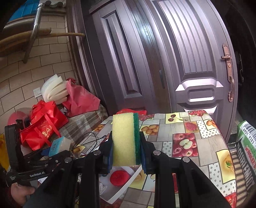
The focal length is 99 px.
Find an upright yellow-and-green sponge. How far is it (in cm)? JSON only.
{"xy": [125, 139], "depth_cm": 9.8}
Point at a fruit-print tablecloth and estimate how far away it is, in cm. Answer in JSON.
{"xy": [191, 139], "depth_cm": 39.3}
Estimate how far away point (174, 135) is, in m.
0.47
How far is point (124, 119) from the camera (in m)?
0.11
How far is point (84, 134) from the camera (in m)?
0.77
